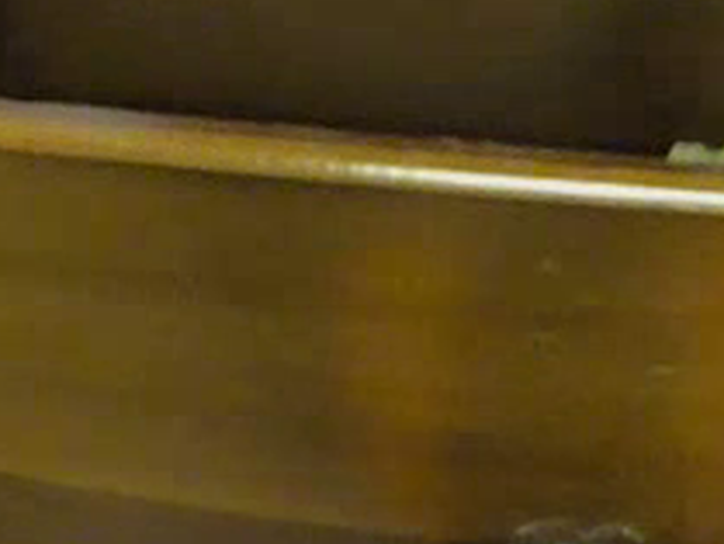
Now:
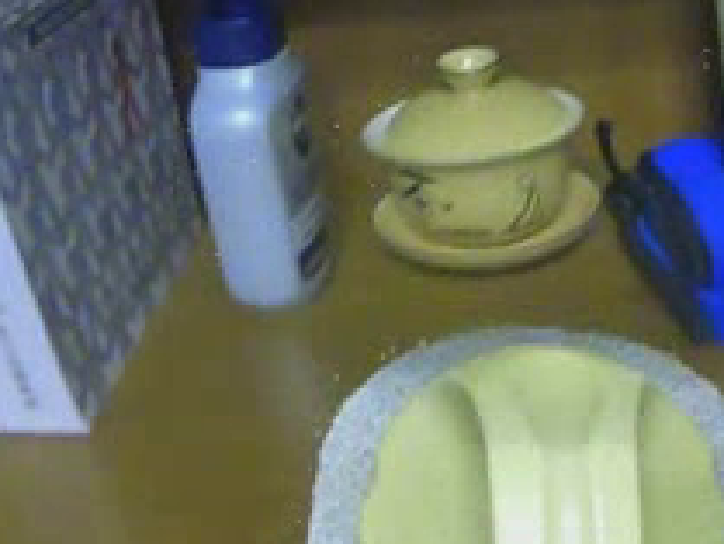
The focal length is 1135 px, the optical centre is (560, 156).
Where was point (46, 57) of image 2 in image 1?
out of view
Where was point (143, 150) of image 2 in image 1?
out of view
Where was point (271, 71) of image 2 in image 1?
out of view
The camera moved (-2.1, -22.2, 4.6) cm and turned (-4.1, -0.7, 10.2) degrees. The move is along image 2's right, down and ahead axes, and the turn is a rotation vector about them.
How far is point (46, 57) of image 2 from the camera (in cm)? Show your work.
Match in image 1: out of view, so can't triangulate
Depth ≈ 33.5 cm
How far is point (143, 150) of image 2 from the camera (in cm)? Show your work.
Match in image 1: out of view, so can't triangulate
Depth ≈ 41.4 cm
